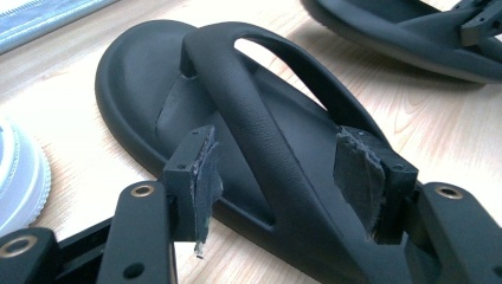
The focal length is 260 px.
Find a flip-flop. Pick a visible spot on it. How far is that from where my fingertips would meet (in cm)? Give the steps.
Where the fingertips would meet: pixel (273, 146), depth ≈ 11.2 cm
Flip-flop: pixel (180, 84), depth ≈ 18.1 cm
Ahead = object depth - fingertip depth = 18.1 - 11.2 = 6.9 cm
Right of the fingertips ≈ -6.0 cm
Down from the fingertips ≈ -4.3 cm
Straight-line distance = √(ahead² + right² + down²) = √(6.9² + (-6.0)² + (-4.3)²) = 10.1 cm
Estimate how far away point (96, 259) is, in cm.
6.3
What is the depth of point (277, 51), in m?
0.17
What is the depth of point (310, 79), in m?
0.17
